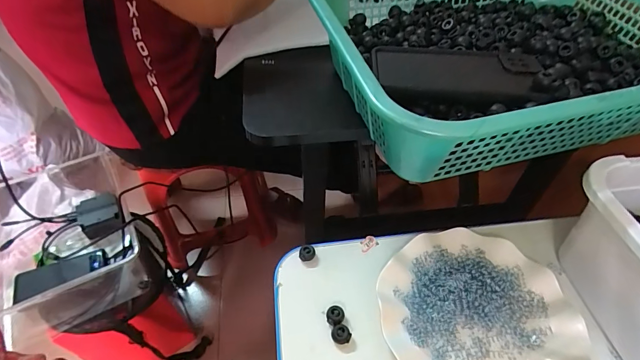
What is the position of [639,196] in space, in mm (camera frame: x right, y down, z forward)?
(340, 18, 385)

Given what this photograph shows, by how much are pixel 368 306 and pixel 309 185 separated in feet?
2.484

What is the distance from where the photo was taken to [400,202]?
4.101ft

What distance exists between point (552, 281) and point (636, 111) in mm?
182

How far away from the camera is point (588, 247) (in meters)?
0.360

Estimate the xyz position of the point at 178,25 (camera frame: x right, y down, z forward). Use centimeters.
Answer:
(-24.8, -27.2, 63.6)

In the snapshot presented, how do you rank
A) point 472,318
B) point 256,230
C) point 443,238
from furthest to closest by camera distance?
1. point 256,230
2. point 443,238
3. point 472,318

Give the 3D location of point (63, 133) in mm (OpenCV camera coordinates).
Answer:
(-907, -166, 1276)

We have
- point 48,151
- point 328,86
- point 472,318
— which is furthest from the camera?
point 48,151

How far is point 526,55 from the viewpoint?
0.372 metres

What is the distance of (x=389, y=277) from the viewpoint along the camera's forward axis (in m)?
0.370

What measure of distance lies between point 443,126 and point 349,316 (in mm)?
214

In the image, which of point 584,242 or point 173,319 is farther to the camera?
point 173,319

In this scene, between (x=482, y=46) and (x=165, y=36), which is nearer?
(x=482, y=46)

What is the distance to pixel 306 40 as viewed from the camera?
0.500m

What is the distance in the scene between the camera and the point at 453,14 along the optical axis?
446 mm

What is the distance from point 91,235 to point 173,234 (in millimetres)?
293

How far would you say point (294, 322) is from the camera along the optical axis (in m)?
0.359

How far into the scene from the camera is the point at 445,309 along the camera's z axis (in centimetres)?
35.5

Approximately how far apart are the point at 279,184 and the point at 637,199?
3.364ft

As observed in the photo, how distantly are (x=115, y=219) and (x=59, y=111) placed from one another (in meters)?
0.891

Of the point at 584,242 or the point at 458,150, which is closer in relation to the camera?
the point at 458,150

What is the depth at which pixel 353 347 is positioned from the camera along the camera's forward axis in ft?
1.134
